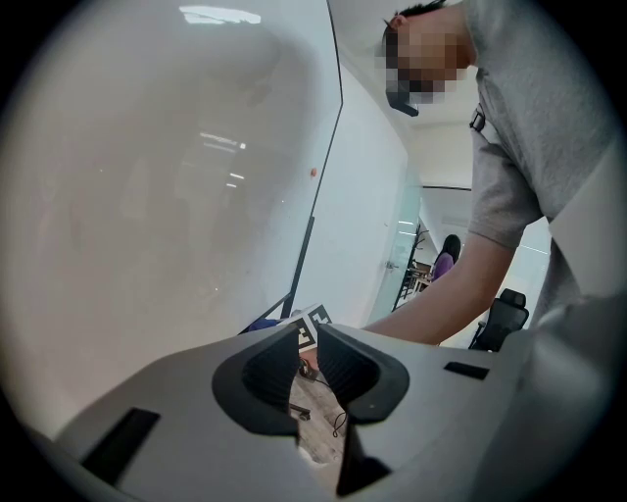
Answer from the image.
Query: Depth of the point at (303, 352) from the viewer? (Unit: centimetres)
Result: 25.8 cm
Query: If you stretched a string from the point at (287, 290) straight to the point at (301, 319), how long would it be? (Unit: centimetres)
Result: 31.6 cm
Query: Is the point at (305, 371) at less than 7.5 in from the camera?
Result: no
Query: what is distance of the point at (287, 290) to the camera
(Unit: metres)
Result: 0.559 m
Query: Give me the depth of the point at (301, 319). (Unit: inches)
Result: 10.0 in
